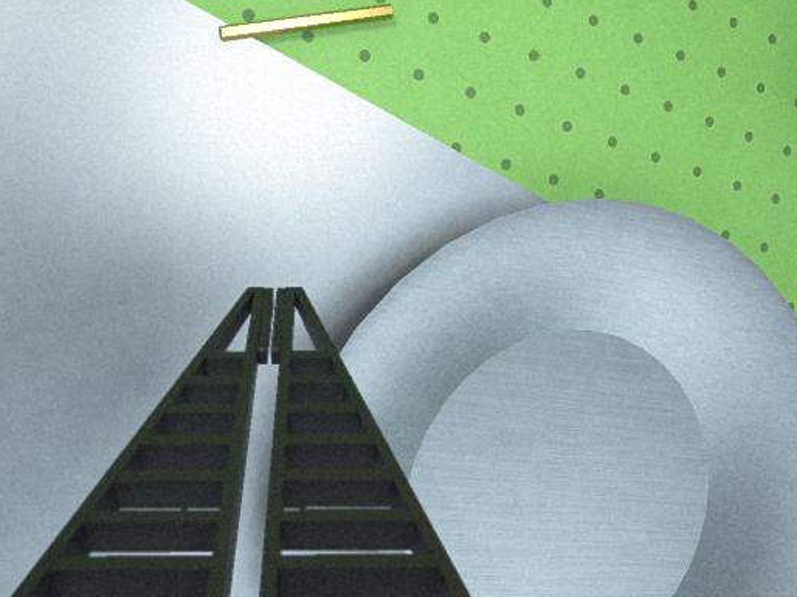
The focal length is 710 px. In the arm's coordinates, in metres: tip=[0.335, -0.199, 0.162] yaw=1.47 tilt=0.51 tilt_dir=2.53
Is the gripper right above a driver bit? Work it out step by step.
Driver bit: pixel (304, 22)
Where the gripper would land: (226, 263)
Error right in the image ≈ 0.025 m
Error up in the image ≈ 0.077 m
Image right, in the arm's axes = (cos(yaw), sin(yaw)) = (cos(1.47), sin(1.47)) = (0.101, 0.995)
Image up, in the arm's axes = (-sin(yaw), cos(yaw)) = (-0.995, 0.101)
Move = error right * image right + error up * image up = 0.025 * (0.101, 0.995) + 0.077 * (-0.995, 0.101) = (-0.074, 0.033) m
New position = tip + move = (0.335, -0.199) + (-0.074, 0.033) = (0.261, -0.166) m
Distance to move = sqrt((-0.074)^2 + 0.033^2) = 0.081 m
Lined up (within 0.02 m)? 0.081 >= 0.02, so no
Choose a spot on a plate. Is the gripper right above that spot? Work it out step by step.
Plate: pixel (603, 408)
Where the gripper would land: (226, 263)
Error right in the image ≈ 0.139 m
Error up in the image ≈ -0.057 m
Image right, in the arm's axes = (cos(yaw), sin(yaw)) = (cos(1.47), sin(1.47)) = (0.101, 0.995)
Image up, in the arm's axes = (-sin(yaw), cos(yaw)) = (-0.995, 0.101)
Move = error right * image right + error up * image up = 0.139 * (0.101, 0.995) + (-0.057) * (-0.995, 0.101) = (0.071, 0.133) m
New position = tip + move = (0.335, -0.199) + (0.071, 0.133) = (0.406, -0.066) m
Distance to move = sqrt(0.071^2 + 0.133^2) = 0.151 m
Lined up (within 0.02 m)? 0.151 >= 0.02, so no
